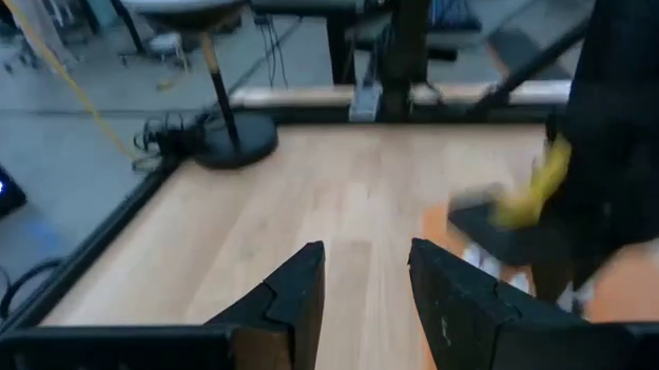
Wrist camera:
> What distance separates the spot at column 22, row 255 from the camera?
1.74 metres
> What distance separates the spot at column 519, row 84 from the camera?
0.55 metres
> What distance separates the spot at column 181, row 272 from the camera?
0.41 metres
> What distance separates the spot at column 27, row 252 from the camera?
1.75 metres
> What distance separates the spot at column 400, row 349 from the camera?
0.31 metres
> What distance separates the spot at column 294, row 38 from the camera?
4.29 metres
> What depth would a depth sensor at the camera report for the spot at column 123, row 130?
2.84 metres
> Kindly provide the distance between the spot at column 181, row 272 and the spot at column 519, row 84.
0.57 metres
